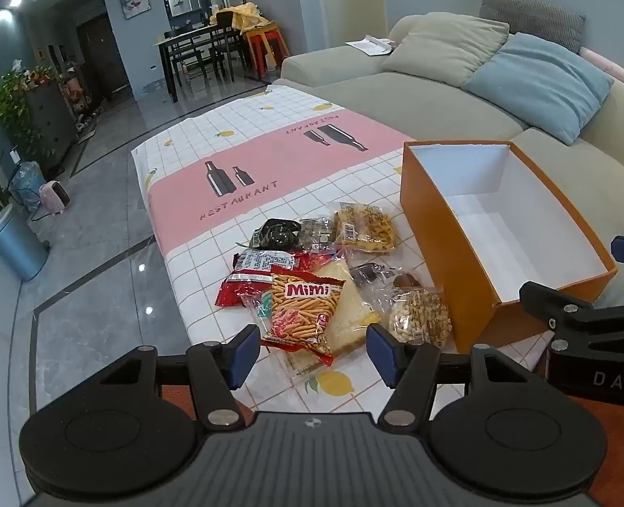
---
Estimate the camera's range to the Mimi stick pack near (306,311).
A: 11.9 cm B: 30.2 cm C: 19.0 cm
B: 30.2 cm
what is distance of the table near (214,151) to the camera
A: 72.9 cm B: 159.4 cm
A: 72.9 cm
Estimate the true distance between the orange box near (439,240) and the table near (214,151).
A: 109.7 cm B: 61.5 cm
B: 61.5 cm
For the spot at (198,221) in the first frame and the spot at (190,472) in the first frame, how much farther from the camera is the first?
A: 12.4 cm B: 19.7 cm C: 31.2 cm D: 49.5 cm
D: 49.5 cm
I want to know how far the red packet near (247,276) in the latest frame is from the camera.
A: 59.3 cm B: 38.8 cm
B: 38.8 cm
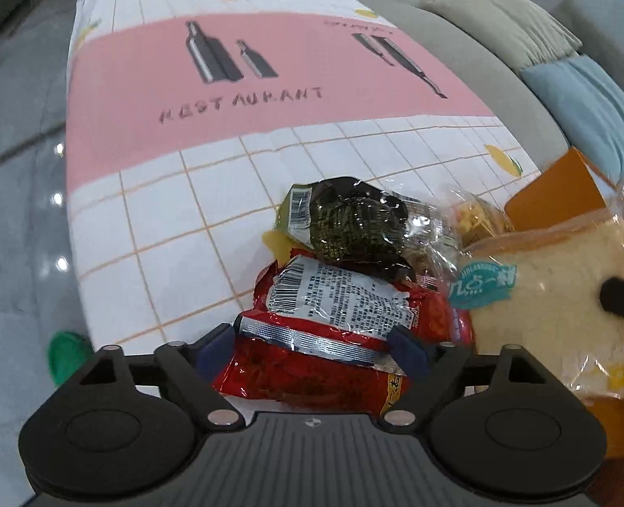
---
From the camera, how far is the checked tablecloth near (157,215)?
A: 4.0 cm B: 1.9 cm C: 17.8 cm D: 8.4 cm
C: 17.8 cm
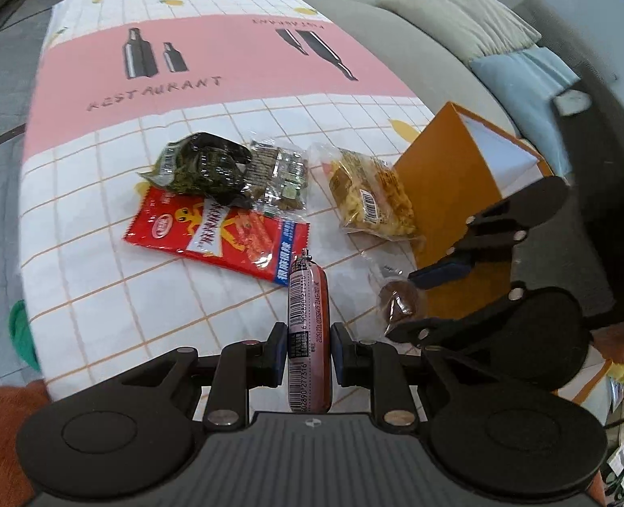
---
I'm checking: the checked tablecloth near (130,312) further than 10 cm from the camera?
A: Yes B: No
A: Yes
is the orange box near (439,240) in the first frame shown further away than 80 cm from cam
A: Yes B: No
B: No
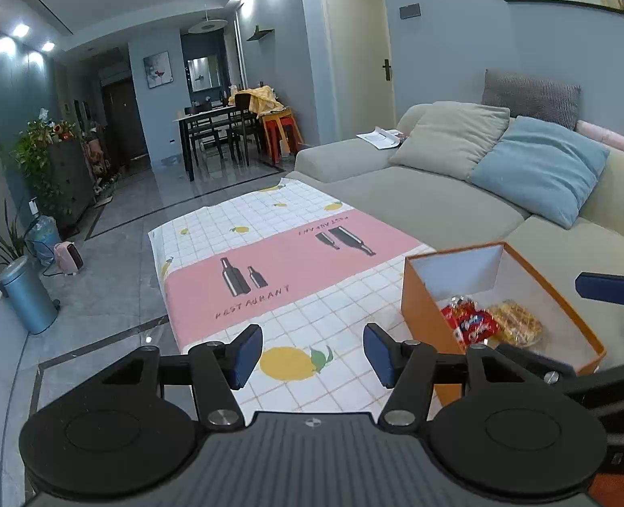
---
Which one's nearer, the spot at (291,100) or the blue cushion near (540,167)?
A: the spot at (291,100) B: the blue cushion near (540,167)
B: the blue cushion near (540,167)
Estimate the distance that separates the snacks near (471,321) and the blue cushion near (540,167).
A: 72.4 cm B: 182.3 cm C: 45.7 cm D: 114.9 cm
A: 72.4 cm
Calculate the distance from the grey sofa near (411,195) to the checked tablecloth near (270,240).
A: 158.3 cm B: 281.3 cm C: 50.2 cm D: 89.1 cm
C: 50.2 cm
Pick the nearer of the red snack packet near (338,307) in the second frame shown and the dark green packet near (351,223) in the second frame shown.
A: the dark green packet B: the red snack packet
B: the red snack packet
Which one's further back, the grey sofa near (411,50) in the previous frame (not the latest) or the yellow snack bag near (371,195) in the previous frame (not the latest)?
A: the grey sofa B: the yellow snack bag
A: the grey sofa
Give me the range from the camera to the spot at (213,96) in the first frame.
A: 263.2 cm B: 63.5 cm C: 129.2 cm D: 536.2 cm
A: 263.2 cm
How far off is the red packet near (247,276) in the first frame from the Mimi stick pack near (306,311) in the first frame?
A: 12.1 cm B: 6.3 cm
A: 12.1 cm
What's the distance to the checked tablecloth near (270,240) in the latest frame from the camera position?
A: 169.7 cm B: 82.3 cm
B: 82.3 cm
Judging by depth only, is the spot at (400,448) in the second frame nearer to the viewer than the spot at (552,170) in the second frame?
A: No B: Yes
B: Yes
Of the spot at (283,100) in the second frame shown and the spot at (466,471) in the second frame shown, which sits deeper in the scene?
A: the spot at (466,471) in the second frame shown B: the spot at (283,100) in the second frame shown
B: the spot at (283,100) in the second frame shown
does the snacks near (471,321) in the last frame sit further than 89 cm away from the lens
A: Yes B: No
B: No
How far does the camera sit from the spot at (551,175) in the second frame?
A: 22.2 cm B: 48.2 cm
A: 22.2 cm
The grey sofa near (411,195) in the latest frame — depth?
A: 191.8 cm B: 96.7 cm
B: 96.7 cm
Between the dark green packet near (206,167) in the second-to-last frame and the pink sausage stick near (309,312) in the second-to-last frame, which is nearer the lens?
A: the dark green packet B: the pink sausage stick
B: the pink sausage stick
